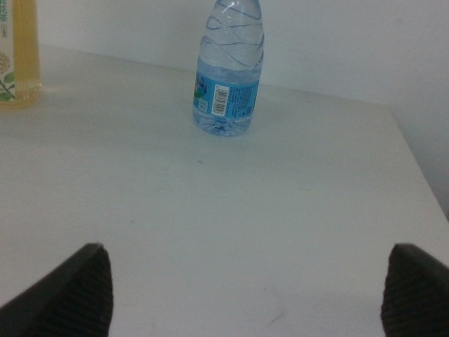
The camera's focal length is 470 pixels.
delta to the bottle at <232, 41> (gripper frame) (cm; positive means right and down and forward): +0, -1, +35
